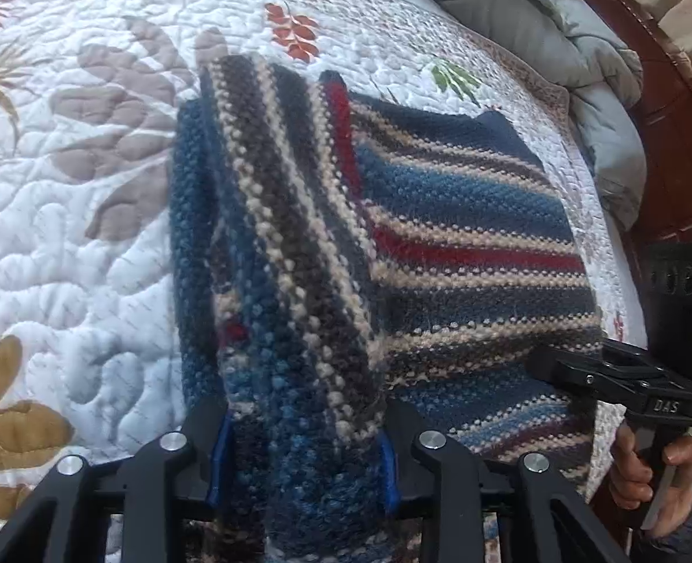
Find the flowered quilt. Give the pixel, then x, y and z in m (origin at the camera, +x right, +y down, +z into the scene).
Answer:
(11, 235), at (-0.130, -0.019, 0.093)

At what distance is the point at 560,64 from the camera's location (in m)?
0.519

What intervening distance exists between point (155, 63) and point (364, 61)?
19.7 cm

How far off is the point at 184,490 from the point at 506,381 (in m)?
0.128

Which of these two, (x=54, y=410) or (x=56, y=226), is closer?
(x=54, y=410)

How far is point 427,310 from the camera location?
12.6 cm

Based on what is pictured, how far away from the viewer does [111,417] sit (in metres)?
0.093

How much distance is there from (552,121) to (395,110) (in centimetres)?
64.2

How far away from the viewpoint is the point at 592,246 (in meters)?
0.480

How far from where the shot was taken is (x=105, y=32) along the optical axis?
14.3 cm

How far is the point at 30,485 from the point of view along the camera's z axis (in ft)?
0.224

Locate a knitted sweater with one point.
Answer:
[464, 235]

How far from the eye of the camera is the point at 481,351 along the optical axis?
13.2cm

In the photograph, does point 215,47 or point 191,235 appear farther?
point 215,47

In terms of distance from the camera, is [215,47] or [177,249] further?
[215,47]

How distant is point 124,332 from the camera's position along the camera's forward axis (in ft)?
0.345

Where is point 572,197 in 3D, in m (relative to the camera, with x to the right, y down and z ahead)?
(0.383, -0.137, 0.495)

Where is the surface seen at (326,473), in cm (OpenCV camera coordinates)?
(-0.3, 4.5, 7.4)

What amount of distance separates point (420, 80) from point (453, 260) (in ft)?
0.919
